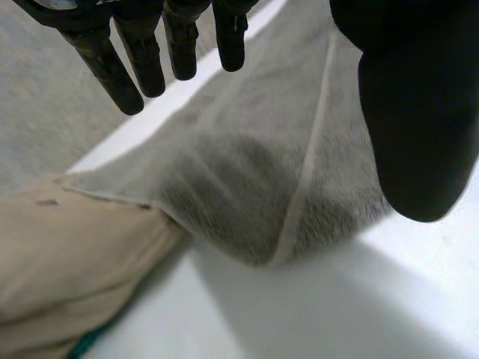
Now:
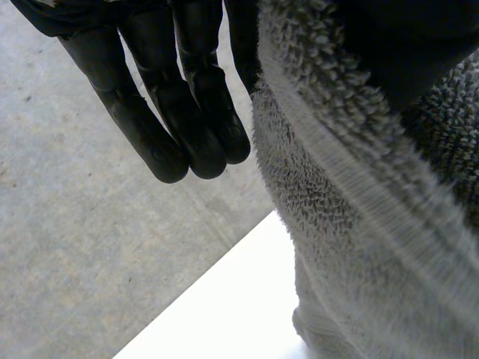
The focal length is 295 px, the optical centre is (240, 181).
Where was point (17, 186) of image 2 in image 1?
out of view
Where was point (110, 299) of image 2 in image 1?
[72, 94]
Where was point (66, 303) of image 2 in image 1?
[20, 92]
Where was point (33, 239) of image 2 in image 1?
out of view
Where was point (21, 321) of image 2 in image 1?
out of view
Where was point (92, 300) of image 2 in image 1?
[51, 93]
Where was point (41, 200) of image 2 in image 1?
out of view
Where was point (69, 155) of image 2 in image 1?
out of view
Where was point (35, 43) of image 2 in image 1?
out of view
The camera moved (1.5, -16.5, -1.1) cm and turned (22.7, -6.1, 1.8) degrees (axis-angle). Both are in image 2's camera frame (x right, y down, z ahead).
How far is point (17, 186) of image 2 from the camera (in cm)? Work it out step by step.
Match in image 1: out of view, so can't triangulate
Depth ≈ 52.5 cm
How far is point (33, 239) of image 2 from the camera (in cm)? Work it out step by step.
Match in image 1: out of view, so can't triangulate
Depth ≈ 53.6 cm
